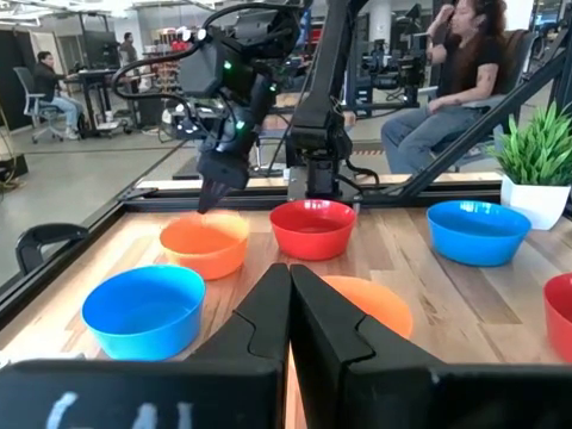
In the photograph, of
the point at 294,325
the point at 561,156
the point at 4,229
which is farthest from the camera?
the point at 4,229

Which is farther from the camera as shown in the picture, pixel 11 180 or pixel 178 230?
pixel 11 180

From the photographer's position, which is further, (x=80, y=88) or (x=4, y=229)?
(x=80, y=88)

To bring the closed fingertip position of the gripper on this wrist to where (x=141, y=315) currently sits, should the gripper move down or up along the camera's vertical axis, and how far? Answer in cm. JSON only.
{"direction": "down", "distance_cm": 9.0}

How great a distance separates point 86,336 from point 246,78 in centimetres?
34.4

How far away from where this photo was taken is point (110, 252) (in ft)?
1.86

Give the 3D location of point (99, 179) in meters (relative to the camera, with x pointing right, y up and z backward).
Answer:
(-1.847, 0.348, -3.693)

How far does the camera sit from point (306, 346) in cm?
8.2

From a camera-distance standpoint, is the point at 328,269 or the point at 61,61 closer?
the point at 328,269

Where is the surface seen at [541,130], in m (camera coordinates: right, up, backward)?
(0.346, 0.114, -0.546)

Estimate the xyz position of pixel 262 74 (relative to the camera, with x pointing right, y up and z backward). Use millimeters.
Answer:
(-30, 174, -480)

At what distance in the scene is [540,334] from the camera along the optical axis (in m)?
0.38

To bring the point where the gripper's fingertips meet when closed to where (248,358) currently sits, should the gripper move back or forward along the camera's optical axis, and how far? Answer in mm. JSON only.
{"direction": "back", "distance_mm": 53}

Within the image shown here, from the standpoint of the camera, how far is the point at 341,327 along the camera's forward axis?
70 mm

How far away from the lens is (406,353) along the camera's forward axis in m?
0.06

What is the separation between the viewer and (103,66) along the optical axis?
14.411ft

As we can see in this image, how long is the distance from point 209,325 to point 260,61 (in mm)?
317

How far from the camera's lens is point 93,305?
37.3 cm

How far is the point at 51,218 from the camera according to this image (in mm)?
2870

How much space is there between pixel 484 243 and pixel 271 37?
35.4 cm

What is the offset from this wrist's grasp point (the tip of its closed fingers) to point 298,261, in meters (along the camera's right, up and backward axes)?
(0.014, -0.044, -0.417)

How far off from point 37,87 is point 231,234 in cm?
486.7

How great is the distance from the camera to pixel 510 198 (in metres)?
0.58

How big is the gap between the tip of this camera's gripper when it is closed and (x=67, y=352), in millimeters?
364

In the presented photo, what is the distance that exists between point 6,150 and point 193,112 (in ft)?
14.72

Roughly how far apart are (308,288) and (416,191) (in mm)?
633

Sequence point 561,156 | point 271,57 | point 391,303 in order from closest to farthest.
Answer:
point 391,303 → point 271,57 → point 561,156
